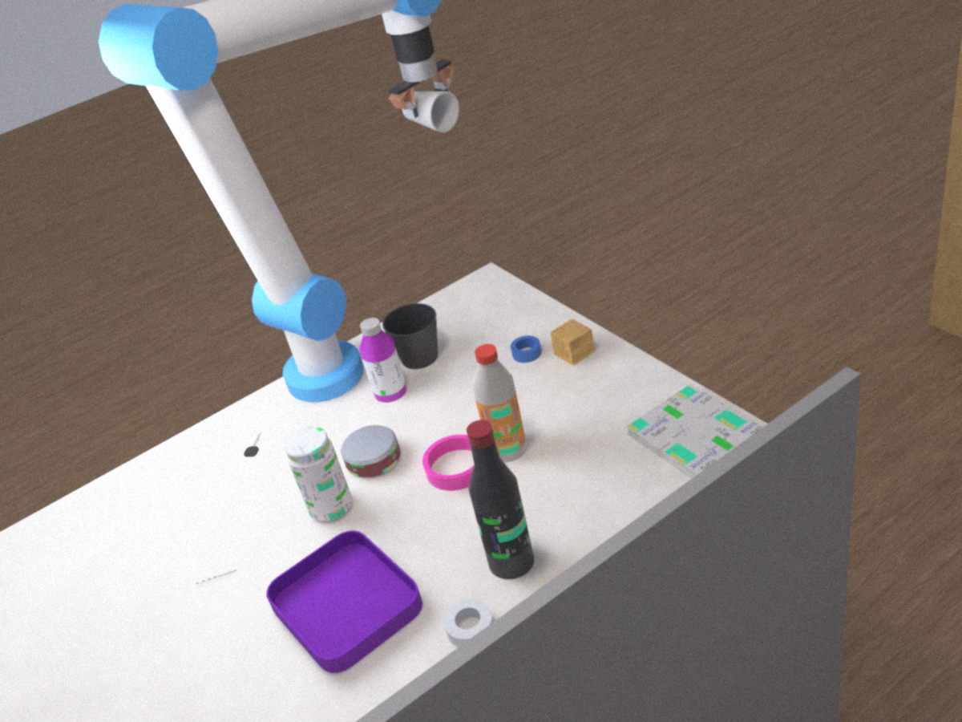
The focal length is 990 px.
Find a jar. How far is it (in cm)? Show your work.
Location: (317, 473)
Edges: (300, 428), (336, 517)
Span in the image = √((336 − 300)² + (517 − 428)²) = 96 px
Physical span ≈ 13.8 cm
Distance from the camera = focal length × physical span ÷ span in the image = 990 × 13.8 ÷ 96 = 142.3 cm
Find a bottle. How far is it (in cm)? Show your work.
Location: (498, 507)
Edges: (472, 505), (519, 493)
Span in the image = √((519 − 472)² + (505 − 493)²) = 49 px
Physical span ≈ 5.8 cm
Distance from the camera = focal length × physical span ÷ span in the image = 990 × 5.8 ÷ 49 = 117.2 cm
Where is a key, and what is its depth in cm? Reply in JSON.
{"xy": [252, 448], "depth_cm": 154.7}
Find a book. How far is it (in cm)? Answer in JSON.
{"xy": [692, 430], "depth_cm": 138.6}
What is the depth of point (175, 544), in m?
1.41
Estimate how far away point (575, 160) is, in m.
3.79
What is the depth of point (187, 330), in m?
3.33
